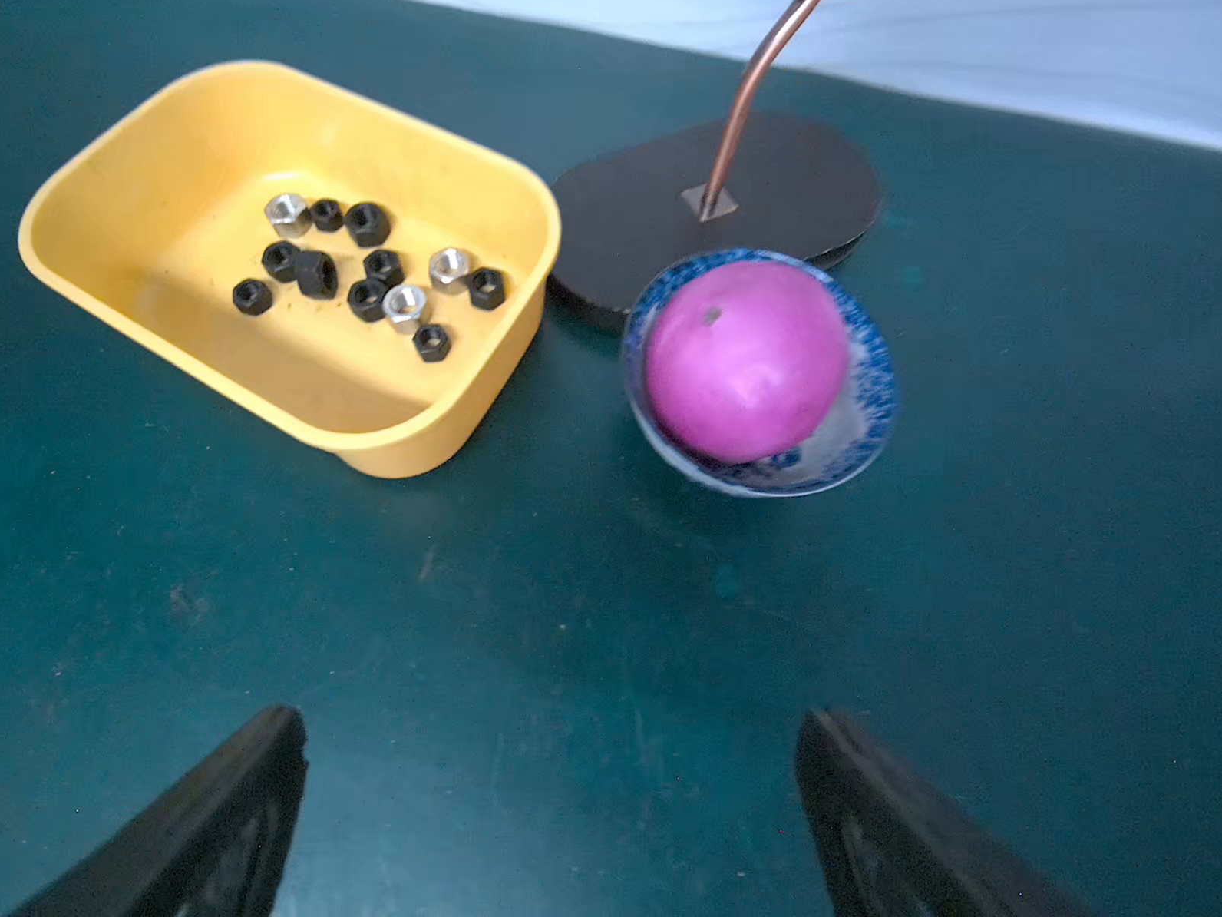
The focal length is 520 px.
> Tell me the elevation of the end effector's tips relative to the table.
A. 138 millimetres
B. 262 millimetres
A
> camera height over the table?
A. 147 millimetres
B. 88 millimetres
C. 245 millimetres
C
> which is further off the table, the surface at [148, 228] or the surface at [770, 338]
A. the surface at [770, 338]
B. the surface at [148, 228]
A
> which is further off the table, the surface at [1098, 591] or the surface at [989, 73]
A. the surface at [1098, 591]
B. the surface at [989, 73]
B
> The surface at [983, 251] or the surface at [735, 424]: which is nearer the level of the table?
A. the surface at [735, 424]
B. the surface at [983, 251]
B
